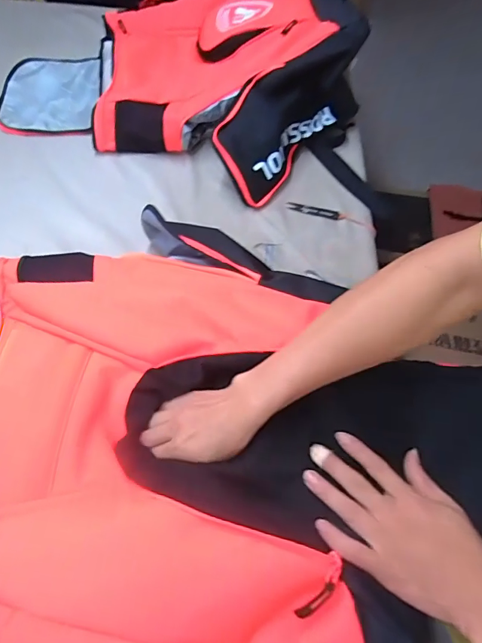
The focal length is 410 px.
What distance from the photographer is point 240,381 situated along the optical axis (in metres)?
0.483

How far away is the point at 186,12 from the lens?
3.017ft

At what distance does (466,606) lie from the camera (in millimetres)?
424

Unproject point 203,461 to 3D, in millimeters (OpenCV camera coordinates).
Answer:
(-45, 146, 471)

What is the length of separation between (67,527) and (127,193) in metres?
0.582

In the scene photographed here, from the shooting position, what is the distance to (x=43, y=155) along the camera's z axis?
2.539 ft

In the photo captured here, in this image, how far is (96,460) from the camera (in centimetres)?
48.1

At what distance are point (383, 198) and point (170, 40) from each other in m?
1.072

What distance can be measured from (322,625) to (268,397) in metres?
0.209

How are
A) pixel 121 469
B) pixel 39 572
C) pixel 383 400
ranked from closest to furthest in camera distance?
pixel 39 572 < pixel 121 469 < pixel 383 400

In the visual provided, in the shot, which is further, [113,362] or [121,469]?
[113,362]

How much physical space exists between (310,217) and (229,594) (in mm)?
610

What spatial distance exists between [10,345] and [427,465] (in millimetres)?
528

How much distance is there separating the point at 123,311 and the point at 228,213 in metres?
0.332

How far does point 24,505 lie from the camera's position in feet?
1.462

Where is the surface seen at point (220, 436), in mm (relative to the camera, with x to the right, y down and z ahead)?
(-27, 119, 467)

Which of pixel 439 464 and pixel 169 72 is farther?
pixel 169 72

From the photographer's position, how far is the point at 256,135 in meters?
0.758

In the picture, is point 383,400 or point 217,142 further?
point 217,142

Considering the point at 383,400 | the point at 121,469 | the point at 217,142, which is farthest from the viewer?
the point at 217,142

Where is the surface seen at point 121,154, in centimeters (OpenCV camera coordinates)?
(-25.9, -36.2, 81.5)

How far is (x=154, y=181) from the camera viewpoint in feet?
2.614

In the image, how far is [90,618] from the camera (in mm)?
396
